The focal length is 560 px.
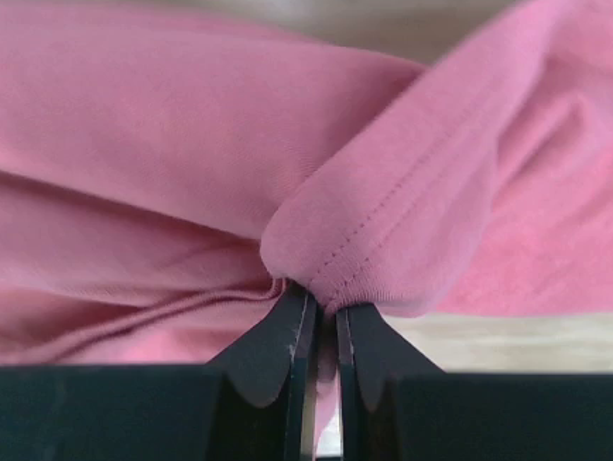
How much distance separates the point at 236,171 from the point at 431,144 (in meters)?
0.067

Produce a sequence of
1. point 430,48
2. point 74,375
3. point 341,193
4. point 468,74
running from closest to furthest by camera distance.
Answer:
point 74,375, point 341,193, point 468,74, point 430,48

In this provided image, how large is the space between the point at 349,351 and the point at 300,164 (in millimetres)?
102

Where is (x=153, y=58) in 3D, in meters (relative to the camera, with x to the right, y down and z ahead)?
(-0.051, -0.058, 0.187)

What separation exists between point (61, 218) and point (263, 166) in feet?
0.281

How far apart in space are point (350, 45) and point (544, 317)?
170 millimetres

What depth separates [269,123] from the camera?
0.614ft

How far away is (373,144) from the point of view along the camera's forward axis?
6.22 inches

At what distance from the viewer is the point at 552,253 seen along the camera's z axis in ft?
0.770

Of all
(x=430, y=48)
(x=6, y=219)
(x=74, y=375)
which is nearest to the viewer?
(x=74, y=375)

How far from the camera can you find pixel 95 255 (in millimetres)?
219

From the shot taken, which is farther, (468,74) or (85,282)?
(85,282)

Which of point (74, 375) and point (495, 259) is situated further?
point (495, 259)

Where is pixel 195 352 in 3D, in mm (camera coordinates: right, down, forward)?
(-47, 52, 240)

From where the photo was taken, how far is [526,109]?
18.7cm

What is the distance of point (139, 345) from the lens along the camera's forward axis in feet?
0.777

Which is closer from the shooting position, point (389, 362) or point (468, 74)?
point (389, 362)

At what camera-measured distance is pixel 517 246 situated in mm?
232

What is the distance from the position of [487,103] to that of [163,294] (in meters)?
0.141

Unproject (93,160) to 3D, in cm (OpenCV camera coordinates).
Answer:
(-7.3, -2.4, 19.4)

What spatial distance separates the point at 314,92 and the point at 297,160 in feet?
0.078

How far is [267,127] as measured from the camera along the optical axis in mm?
187

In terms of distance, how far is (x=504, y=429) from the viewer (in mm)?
32
